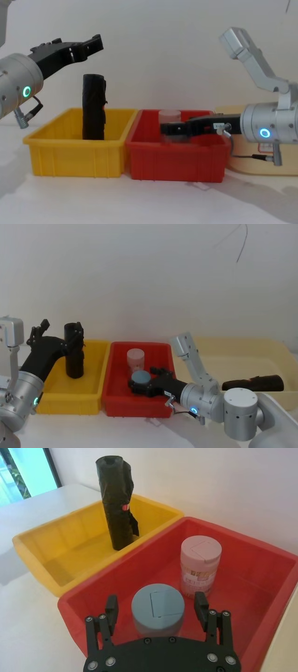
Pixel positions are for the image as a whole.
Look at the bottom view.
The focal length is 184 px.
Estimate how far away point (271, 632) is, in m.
0.150
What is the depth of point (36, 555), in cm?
31.9
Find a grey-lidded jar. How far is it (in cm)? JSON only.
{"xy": [157, 609], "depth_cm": 16.2}
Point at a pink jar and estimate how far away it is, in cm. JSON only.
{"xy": [200, 564], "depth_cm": 21.3}
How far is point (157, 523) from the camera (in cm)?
35.8
